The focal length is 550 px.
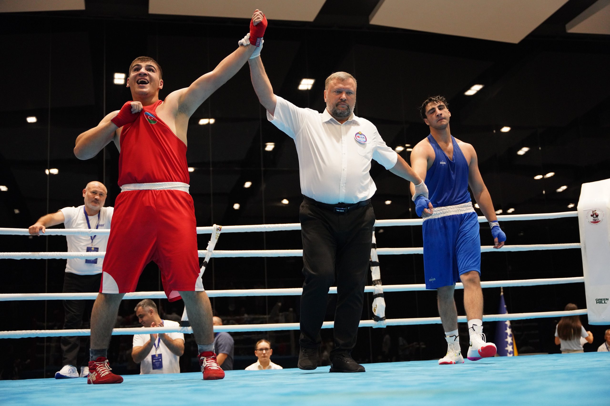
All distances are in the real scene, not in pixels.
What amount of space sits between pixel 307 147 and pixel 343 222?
434 millimetres

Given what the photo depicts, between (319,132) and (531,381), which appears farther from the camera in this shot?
(319,132)

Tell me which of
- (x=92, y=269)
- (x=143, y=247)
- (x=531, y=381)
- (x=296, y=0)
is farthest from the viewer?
(x=296, y=0)

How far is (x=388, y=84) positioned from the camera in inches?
335

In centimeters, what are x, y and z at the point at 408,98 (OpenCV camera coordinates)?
(161, -162, 853)

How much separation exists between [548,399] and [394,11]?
718cm

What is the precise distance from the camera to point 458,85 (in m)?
8.73

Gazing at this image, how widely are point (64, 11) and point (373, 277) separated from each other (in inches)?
243

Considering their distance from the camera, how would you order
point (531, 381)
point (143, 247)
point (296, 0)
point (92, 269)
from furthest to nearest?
point (296, 0) → point (92, 269) → point (143, 247) → point (531, 381)

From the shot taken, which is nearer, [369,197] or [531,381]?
[531,381]

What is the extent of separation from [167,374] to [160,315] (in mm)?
3778

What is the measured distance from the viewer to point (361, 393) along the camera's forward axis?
1.68 m

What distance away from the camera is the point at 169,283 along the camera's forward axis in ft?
8.13

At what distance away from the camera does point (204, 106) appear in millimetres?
7871

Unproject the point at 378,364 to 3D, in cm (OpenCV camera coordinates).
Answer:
(50, 109, 372)

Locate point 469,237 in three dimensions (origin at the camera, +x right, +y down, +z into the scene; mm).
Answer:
(962, 200, 3219)

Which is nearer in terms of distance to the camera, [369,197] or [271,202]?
[369,197]

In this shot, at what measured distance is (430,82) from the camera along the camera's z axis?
8.66m

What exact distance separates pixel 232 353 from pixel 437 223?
9.89 feet

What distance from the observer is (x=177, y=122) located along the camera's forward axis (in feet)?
8.79

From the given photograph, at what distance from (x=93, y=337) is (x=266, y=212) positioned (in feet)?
17.7

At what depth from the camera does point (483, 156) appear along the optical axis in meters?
8.65

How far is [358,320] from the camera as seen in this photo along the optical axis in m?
2.79
